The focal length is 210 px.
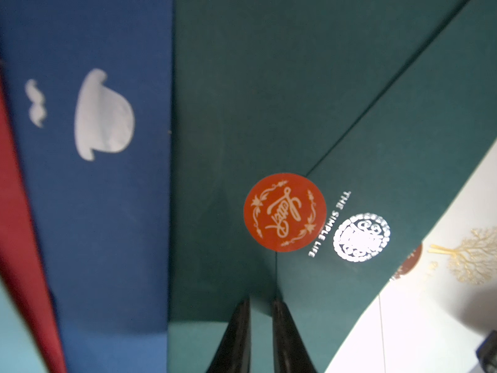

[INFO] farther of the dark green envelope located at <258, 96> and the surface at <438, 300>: surface at <438, 300>
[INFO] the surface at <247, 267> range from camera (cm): 8.3
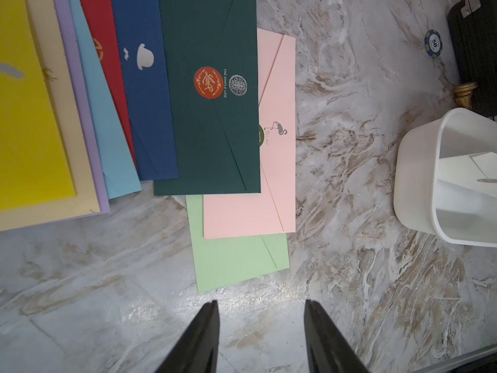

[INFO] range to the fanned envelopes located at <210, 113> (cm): 22.8
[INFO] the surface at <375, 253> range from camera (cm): 29.2
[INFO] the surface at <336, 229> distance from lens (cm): 27.4
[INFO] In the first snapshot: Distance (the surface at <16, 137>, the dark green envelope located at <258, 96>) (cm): 6.7
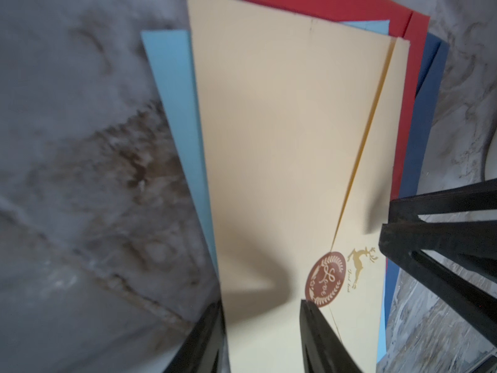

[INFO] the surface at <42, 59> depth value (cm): 6.1
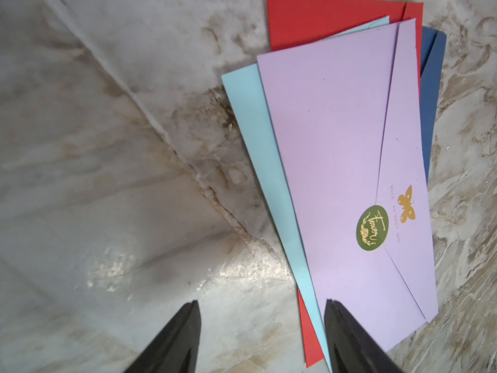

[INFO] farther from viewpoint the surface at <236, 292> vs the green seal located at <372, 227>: green seal located at <372, 227>
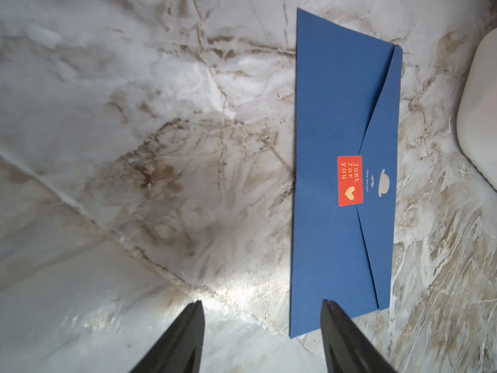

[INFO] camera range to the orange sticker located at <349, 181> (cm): 16.4
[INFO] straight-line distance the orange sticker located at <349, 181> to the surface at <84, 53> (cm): 18.0
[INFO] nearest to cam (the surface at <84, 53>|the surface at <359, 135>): surface at <84, 53>
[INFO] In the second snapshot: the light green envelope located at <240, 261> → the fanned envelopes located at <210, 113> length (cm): 15.6
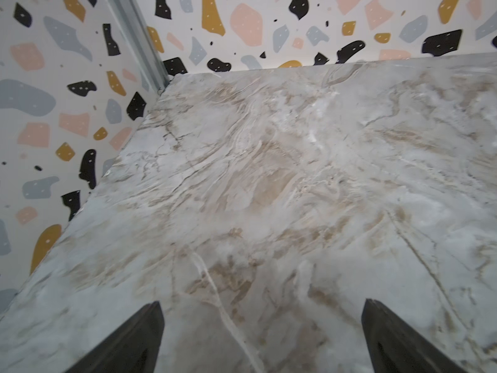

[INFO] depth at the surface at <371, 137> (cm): 23.9
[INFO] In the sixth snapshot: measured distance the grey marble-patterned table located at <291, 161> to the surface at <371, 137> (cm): 10.0
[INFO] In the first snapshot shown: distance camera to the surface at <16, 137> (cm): 6.1
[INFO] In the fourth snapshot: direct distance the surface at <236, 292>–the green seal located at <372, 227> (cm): 10.8
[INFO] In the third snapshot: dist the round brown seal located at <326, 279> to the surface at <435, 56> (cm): 14.1
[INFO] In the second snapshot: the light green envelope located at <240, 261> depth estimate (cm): 23.7
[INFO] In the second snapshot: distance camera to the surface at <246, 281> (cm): 23.8
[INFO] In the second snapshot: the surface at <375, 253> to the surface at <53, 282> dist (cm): 37.1
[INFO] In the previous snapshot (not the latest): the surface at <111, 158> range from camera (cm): 11.2
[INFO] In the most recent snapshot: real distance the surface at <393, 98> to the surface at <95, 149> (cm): 44.3
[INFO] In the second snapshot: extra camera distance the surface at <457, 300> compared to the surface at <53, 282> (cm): 15.3
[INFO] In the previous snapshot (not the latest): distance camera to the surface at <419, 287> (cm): 20.1
